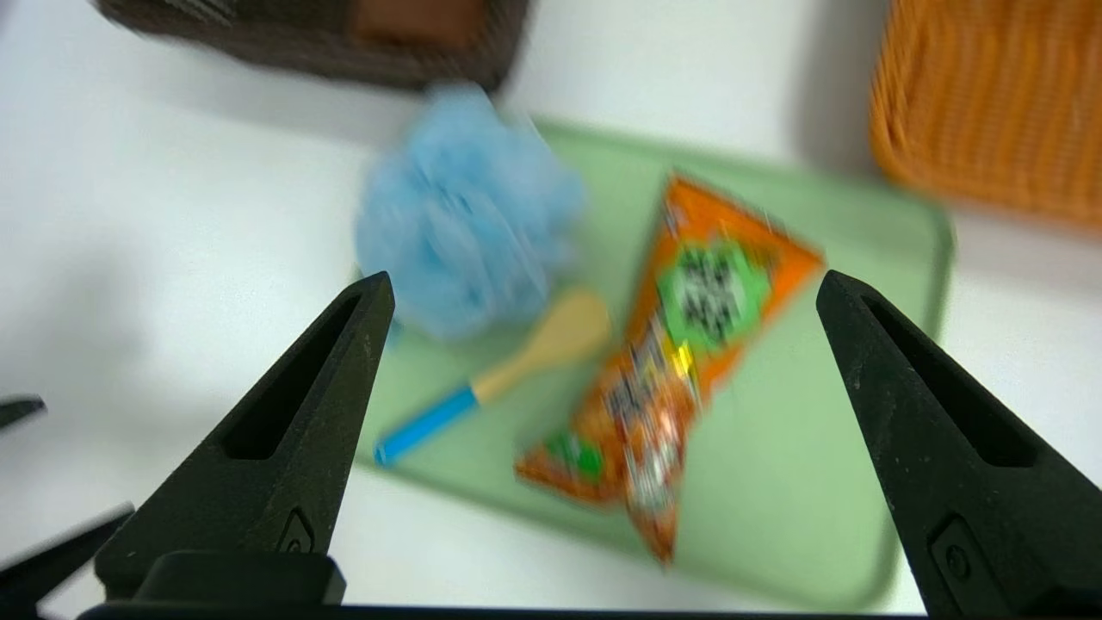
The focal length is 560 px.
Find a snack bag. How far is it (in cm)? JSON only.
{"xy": [728, 268], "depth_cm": 32.9}
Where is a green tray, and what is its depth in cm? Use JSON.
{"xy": [786, 535], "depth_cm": 33.8}
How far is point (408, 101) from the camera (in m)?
0.440
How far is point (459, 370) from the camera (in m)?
0.388
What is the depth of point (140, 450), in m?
0.416
